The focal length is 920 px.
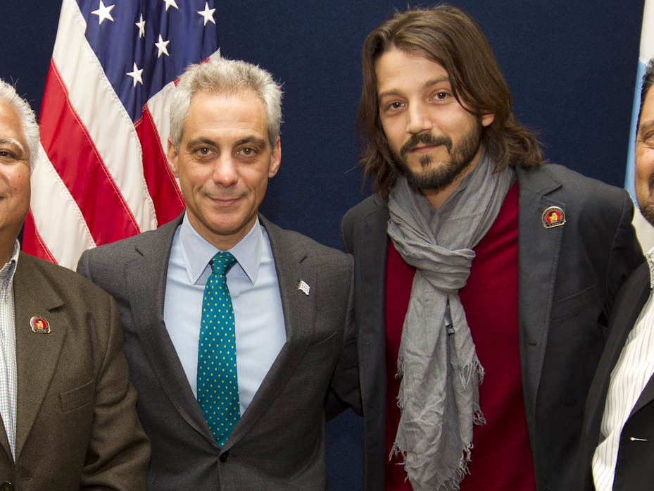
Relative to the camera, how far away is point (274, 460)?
2073mm

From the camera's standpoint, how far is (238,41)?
10.3ft

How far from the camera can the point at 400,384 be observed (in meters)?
2.26

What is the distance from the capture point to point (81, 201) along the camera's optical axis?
2.73 meters

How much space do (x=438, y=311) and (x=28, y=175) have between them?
0.99 meters

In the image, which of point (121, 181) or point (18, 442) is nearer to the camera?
point (18, 442)

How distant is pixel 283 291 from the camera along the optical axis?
2173 millimetres

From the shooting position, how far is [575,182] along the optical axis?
2313 millimetres

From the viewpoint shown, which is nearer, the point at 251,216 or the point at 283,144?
the point at 251,216

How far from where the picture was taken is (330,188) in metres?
3.17

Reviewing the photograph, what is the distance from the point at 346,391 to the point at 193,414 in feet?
1.59

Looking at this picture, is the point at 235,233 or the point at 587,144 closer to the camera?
the point at 235,233

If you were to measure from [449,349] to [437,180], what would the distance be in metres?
0.41

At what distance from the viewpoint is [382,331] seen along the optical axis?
2.27m

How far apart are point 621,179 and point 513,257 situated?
1141 mm

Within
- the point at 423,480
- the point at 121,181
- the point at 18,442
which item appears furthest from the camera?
the point at 121,181

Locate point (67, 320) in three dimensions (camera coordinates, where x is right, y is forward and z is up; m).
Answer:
(-0.57, 1.96, -0.16)

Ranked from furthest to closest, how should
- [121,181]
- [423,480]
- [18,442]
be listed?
[121,181] > [423,480] > [18,442]

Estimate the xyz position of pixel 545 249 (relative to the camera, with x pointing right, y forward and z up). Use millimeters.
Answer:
(496, 2210, -14)

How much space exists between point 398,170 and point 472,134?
200 mm

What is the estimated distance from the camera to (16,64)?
120 inches

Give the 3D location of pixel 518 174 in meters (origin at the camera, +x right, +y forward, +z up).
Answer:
(0.46, 2.36, 0.17)

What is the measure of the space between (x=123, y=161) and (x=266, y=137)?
0.71 meters
